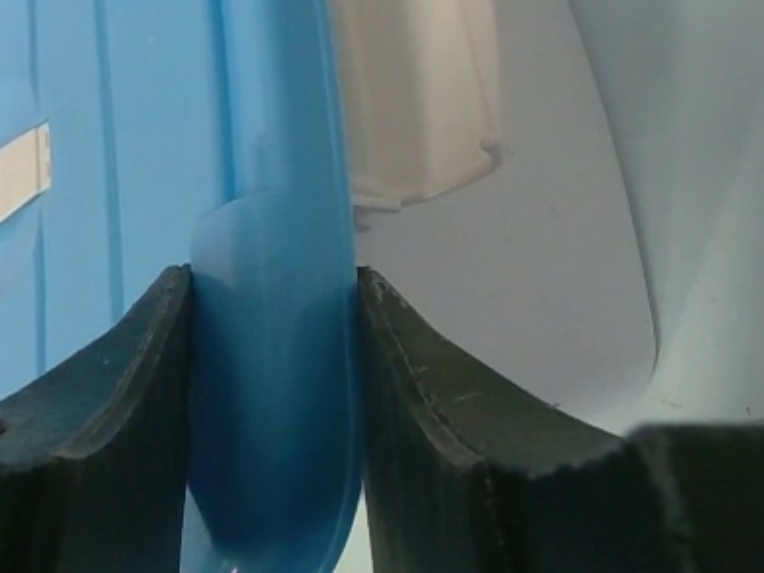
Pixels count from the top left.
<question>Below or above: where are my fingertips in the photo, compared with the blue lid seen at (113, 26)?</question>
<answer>below</answer>
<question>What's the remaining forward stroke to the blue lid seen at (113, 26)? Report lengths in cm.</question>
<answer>6.5</answer>
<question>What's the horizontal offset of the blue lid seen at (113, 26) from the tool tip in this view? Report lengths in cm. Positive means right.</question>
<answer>-3.9</answer>
